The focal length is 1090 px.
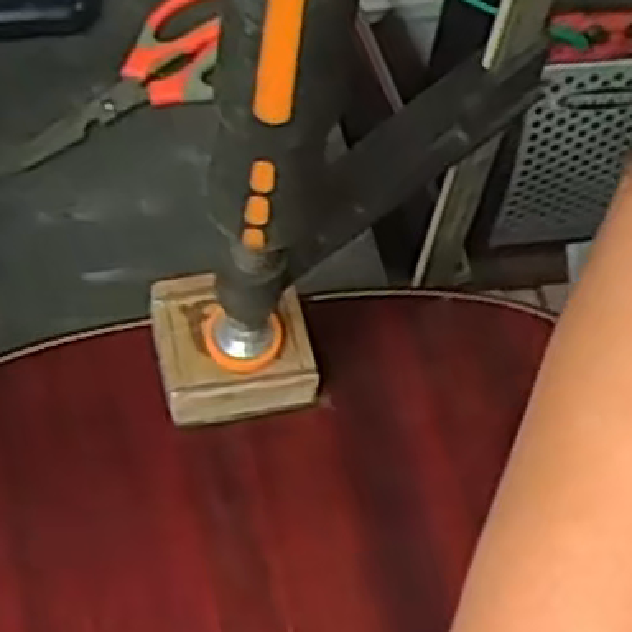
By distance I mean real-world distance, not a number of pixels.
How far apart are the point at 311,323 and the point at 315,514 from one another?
0.080 metres

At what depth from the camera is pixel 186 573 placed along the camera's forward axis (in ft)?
1.226

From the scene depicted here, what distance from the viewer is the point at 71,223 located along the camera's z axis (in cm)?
58.1

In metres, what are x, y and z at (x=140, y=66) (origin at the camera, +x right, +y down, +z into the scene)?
(-0.103, -0.146, 0.635)

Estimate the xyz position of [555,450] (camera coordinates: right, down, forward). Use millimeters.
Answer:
(62, 35, 286)

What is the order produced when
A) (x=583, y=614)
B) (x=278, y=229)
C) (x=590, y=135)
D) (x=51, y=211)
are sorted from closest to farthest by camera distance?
1. (x=583, y=614)
2. (x=278, y=229)
3. (x=51, y=211)
4. (x=590, y=135)

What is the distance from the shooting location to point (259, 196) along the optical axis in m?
0.303

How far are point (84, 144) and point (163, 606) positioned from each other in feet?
1.035

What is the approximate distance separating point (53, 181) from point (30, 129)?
0.036 meters

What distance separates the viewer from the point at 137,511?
0.382m

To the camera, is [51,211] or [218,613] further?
[51,211]

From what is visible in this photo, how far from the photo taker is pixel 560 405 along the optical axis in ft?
0.961

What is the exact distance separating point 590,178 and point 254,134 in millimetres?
748

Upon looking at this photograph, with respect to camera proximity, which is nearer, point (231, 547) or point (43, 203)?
point (231, 547)

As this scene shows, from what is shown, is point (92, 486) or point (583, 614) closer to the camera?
point (583, 614)

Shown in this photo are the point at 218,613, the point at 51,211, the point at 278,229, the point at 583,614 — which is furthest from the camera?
the point at 51,211

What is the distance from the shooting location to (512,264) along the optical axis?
1.039 m

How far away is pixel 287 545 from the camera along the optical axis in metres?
0.382

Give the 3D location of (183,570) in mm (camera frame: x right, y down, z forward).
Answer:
(-45, 87, 374)

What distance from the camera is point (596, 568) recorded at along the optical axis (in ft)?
0.864

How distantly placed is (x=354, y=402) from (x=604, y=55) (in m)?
0.583

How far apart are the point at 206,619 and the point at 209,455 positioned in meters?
0.060

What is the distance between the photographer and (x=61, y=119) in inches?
23.83
